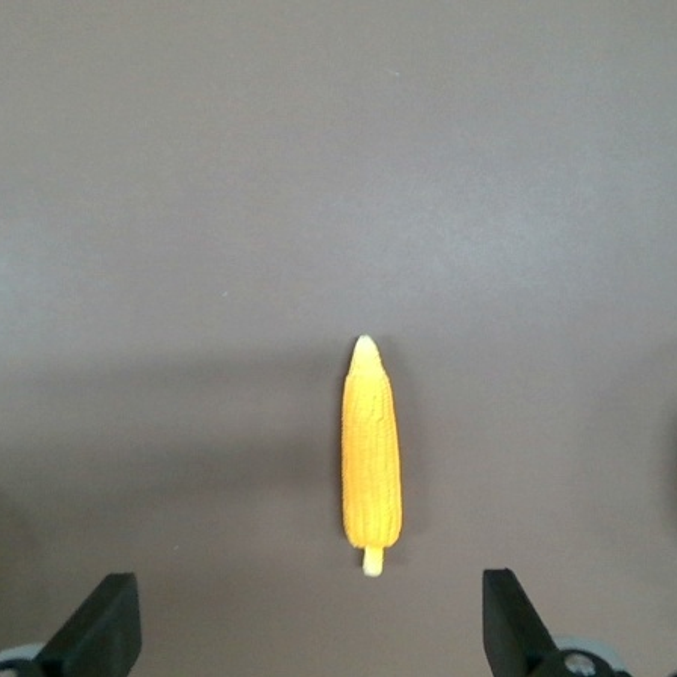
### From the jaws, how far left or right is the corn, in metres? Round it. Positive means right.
0.03

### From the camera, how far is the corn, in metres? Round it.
0.49

